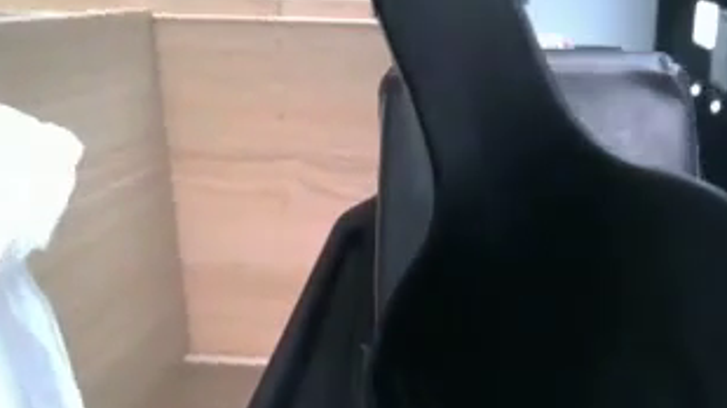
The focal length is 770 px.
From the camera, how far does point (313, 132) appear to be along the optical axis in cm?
68.6

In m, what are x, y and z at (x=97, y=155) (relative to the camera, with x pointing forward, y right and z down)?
(0.586, -0.193, -0.034)

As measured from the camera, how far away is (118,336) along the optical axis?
627 mm

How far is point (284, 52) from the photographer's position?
67.3 centimetres

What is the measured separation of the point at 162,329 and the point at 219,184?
140mm

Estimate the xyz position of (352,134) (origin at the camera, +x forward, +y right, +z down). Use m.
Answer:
(0.680, -0.008, -0.059)

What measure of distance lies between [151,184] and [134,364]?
0.153m

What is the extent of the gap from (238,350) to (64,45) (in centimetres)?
33.2

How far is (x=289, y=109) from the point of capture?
68.4cm

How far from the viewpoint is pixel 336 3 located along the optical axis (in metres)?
0.660

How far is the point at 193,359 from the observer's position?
750mm

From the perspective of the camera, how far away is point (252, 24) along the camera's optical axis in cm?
67.2

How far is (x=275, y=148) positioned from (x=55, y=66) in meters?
0.210

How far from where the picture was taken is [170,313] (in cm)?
71.7

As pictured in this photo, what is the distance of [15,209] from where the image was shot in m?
0.307

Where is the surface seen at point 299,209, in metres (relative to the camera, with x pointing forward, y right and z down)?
(0.705, -0.057, 0.006)

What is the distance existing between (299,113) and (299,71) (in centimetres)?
3.6

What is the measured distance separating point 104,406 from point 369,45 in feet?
1.183
